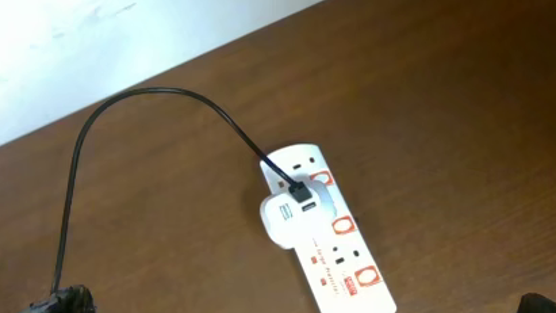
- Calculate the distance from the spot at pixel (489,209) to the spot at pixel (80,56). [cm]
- About 48.2 cm.
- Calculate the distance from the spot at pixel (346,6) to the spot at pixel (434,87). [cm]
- About 17.0 cm.
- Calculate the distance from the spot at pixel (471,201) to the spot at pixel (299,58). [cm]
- About 27.0 cm.
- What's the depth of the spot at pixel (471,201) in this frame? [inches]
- I'd estimate 17.4 in.
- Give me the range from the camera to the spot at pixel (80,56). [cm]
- Approximately 51.9 cm.
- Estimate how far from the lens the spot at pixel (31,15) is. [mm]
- Maybe 456 mm.
